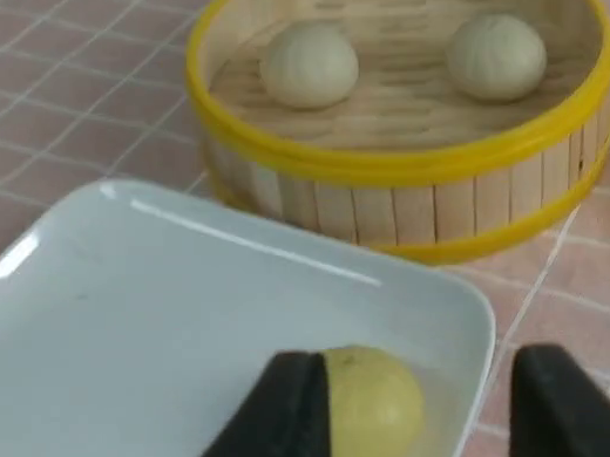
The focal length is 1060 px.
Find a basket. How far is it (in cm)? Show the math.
Position in the image: (421, 172)
Edges: (190, 98), (607, 98)
Span in pixels = 607 − 190 = 417 px
Physical span ≈ 20.1 cm
Distance from the camera = focal length × physical span / span in pixels = 1060 × 20.1 / 417 = 51.1 cm
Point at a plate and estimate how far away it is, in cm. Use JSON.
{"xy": [8, 445], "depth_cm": 43.7}
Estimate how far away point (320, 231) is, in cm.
50.4
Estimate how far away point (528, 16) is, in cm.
62.4
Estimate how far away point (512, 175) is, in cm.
48.6
